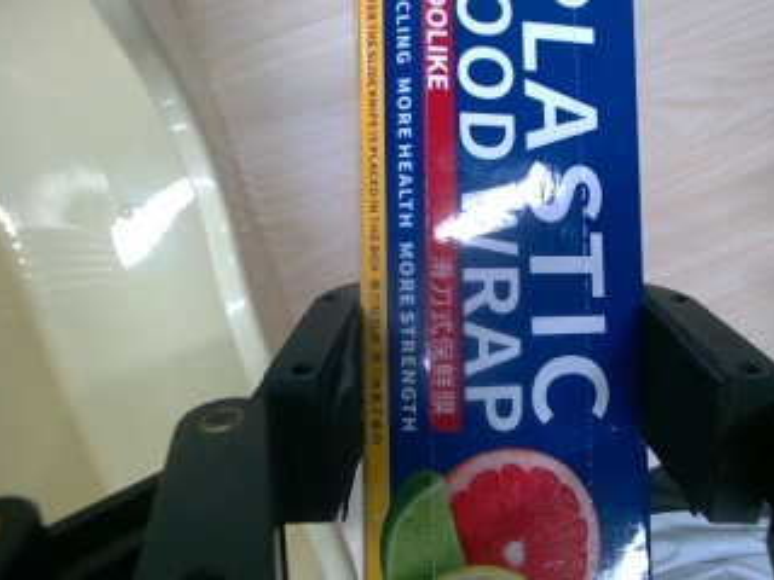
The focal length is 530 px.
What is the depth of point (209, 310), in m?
0.33
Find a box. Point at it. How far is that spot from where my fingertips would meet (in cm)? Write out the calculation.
Where the fingertips would meet: at (492, 325), depth ≈ 11.4 cm
Box: at (501, 276), depth ≈ 9.2 cm
Ahead = object depth − fingertip depth = 9.2 − 11.4 = -2.2 cm
Right of the fingertips ≈ 0.0 cm
Down from the fingertips ≈ -1.0 cm
Total distance = √(ahead² + right² + down²) = √((-2.2)² + 0.0² + (-1.0)²) = 2.4 cm
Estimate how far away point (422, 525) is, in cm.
8.3
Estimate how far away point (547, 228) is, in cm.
9.4
